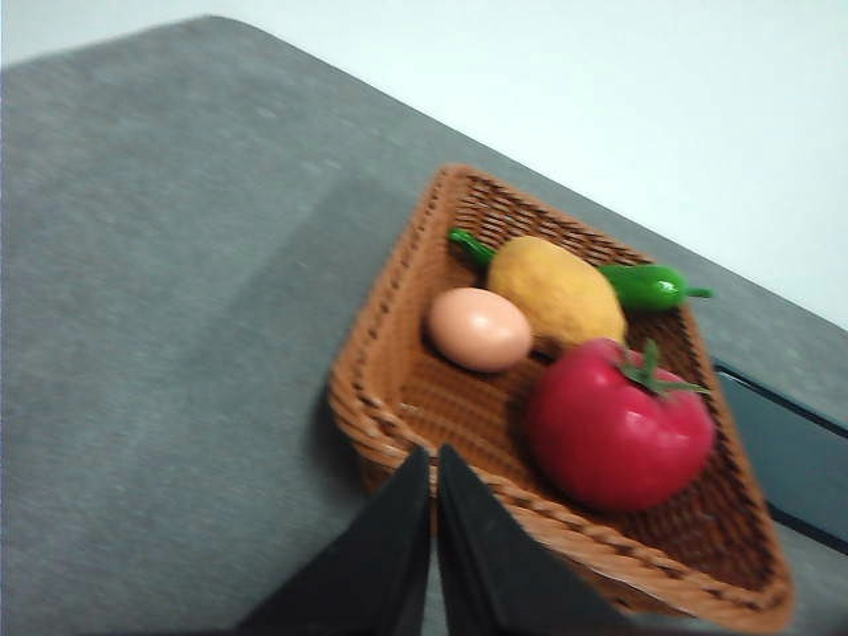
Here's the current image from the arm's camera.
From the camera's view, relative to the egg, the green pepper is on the right.
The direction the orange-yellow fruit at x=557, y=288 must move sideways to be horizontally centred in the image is left.
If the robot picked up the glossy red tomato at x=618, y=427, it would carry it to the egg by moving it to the left in the frame.
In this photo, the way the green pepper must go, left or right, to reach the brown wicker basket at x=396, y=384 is left.
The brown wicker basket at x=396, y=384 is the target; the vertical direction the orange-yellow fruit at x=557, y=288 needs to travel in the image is down.
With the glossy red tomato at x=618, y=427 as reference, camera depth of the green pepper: farther.
